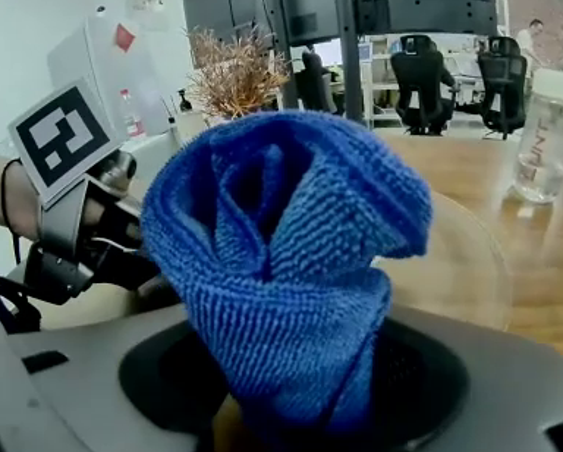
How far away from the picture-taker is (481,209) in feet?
0.672

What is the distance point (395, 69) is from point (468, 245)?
7.125ft

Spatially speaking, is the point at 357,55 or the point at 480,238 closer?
the point at 480,238

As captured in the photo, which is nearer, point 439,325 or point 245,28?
point 439,325

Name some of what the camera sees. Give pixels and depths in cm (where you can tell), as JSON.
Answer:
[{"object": "plate", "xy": [456, 257], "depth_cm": 16.5}, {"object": "cloth", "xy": [289, 242]}]

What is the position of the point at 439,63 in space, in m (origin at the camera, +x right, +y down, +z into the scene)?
(1.286, -1.287, 1.252)

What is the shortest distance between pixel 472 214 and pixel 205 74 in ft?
1.647

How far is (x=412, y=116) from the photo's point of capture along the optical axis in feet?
5.673

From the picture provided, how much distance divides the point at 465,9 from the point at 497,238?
0.668m

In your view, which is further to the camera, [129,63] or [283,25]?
[129,63]

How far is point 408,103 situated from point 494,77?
2.818ft

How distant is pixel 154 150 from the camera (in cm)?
84.4

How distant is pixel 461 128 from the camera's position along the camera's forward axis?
1.942m

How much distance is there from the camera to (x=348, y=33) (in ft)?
1.422

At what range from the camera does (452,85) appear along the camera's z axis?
1.476m

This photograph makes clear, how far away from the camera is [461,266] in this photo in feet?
0.516

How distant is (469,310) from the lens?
0.130 meters

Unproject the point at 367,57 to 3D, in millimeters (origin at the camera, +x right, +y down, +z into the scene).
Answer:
(907, -1776, 1849)
